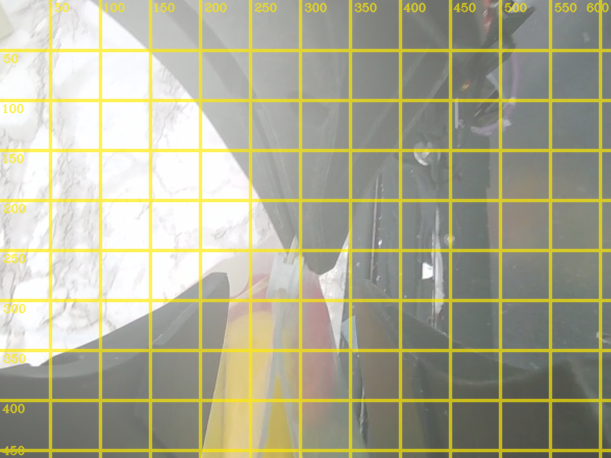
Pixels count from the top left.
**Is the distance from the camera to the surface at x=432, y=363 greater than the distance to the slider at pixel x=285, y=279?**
no

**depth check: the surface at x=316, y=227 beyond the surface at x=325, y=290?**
no

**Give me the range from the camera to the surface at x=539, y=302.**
The surface at x=539, y=302 appears at a camera distance of 0.419 m.

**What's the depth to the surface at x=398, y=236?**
The surface at x=398, y=236 is at a depth of 0.412 m.

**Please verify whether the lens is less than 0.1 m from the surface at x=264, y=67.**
yes

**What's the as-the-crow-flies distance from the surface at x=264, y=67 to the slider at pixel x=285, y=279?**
The surface at x=264, y=67 and the slider at pixel x=285, y=279 are 0.073 m apart.

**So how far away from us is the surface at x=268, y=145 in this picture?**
From the lens, the surface at x=268, y=145 is about 0.100 m away.

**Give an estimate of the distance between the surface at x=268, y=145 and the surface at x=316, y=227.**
Measured in 3D, the distance from the surface at x=268, y=145 to the surface at x=316, y=227 is 0.029 m.

